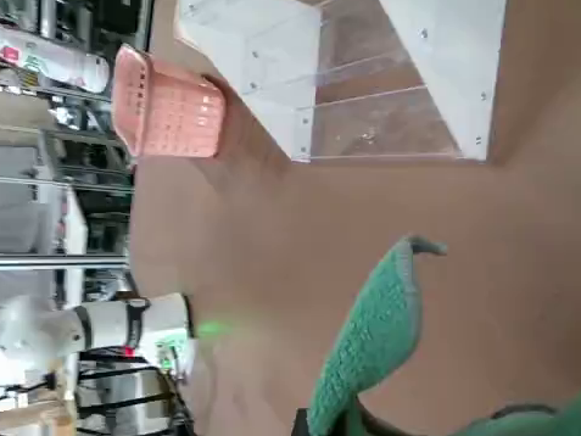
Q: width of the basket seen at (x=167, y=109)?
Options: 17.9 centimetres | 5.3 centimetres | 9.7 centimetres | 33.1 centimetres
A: 17.9 centimetres
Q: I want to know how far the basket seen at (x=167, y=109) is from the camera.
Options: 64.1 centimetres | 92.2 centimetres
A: 92.2 centimetres
